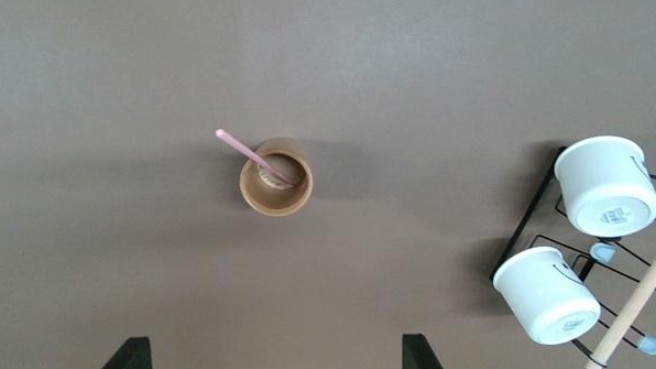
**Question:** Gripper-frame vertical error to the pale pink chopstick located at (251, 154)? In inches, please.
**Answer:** In the gripper's own frame, the vertical correction needed to align with the pale pink chopstick located at (251, 154) is 2.3 in up.

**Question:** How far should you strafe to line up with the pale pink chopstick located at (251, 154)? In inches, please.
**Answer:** 1.8 in left, approximately.

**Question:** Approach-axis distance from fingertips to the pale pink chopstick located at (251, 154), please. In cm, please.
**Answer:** The pale pink chopstick located at (251, 154) is 30.1 cm ahead.

